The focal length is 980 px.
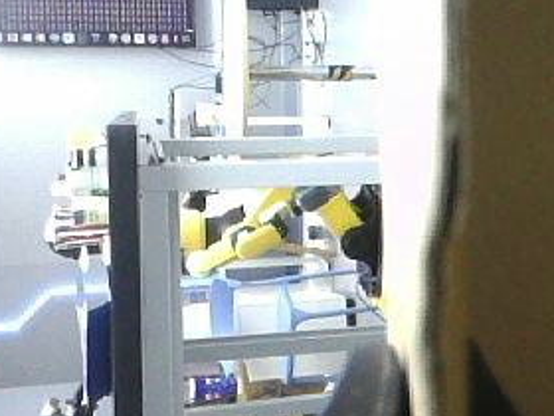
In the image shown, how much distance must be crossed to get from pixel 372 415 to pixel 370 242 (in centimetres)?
363.4

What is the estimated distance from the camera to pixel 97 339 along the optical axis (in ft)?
7.034

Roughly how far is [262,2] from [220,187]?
4724 mm

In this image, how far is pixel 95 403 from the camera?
2219mm

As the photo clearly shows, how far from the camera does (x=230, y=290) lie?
4946 millimetres

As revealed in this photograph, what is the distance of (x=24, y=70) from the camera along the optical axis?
6.305m

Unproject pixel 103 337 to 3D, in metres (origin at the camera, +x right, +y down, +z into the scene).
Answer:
(-0.357, 0.270, 2.145)

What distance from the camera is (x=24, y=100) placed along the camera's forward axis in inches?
249.48

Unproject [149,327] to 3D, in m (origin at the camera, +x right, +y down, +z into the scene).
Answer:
(-0.215, 0.205, 1.746)

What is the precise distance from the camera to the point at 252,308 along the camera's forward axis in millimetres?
5089

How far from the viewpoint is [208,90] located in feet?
20.953

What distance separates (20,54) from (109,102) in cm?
59.2

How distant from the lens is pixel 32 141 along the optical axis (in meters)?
6.387

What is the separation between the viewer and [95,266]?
2.838 metres

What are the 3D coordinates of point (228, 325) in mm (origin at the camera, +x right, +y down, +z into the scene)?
(-235, 587, 5014)
